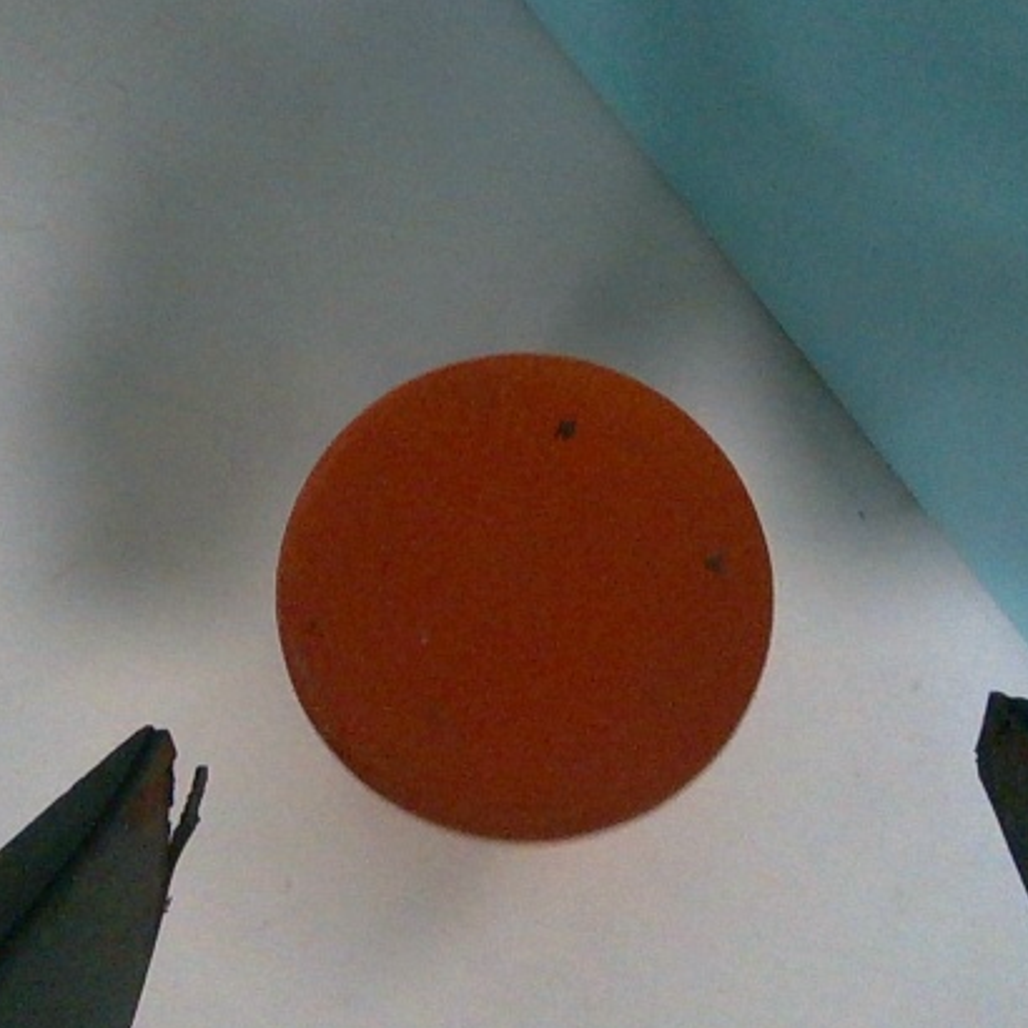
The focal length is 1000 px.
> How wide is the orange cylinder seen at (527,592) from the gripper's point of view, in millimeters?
approximately 43 millimeters
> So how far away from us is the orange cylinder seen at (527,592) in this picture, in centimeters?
approximately 9 centimeters
